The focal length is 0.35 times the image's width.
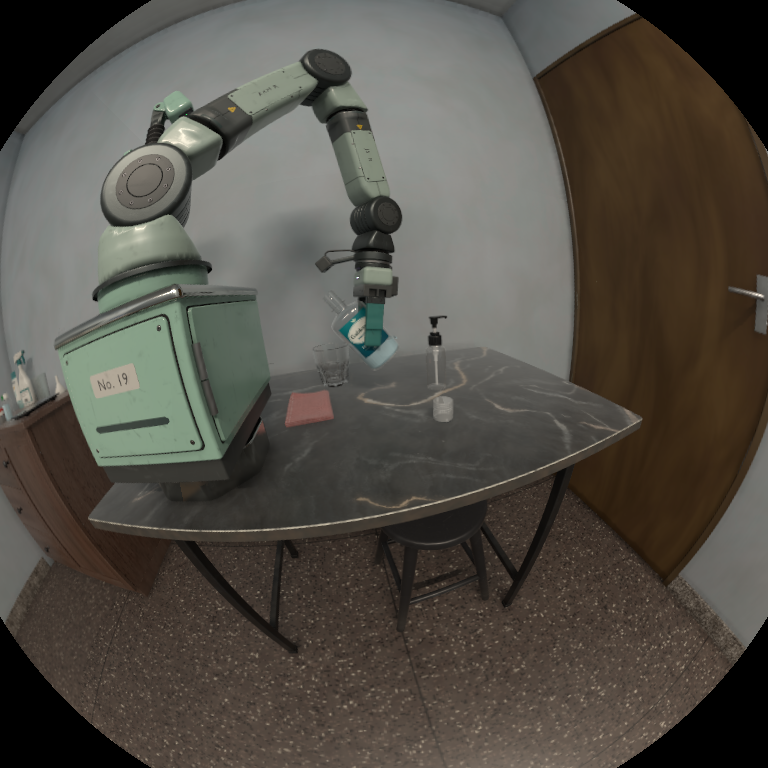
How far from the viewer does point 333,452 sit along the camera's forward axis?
0.359 meters

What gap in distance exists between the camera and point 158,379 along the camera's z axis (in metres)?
0.177

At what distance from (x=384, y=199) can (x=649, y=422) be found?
107.2 cm

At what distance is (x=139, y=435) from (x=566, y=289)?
51.60 inches

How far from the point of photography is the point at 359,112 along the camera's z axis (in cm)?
29.6

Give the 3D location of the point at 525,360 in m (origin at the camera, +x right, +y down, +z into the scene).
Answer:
(0.557, -0.093, 0.964)

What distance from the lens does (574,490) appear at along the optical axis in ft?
3.397

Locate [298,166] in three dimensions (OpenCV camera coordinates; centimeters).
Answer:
(-26.0, -66.1, 60.7)

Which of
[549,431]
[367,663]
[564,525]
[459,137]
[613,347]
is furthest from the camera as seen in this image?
[564,525]

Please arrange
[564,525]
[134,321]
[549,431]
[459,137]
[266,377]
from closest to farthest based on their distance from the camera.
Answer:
[134,321] → [549,431] → [266,377] → [459,137] → [564,525]

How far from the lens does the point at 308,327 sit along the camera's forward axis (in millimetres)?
779

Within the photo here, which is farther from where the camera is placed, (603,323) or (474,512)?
(603,323)

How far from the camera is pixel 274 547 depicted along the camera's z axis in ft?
3.181

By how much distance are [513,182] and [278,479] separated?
1.142 meters

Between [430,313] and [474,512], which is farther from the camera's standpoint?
[430,313]

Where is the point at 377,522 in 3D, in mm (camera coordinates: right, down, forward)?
(-7, 139, 247)

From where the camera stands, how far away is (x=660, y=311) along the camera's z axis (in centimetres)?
52.7

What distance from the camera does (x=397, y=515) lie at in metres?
0.248

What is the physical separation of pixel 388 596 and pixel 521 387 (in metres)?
0.822

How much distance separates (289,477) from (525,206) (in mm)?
1114

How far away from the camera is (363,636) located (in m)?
0.598

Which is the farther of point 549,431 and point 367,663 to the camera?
point 367,663

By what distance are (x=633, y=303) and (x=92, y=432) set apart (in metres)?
1.331
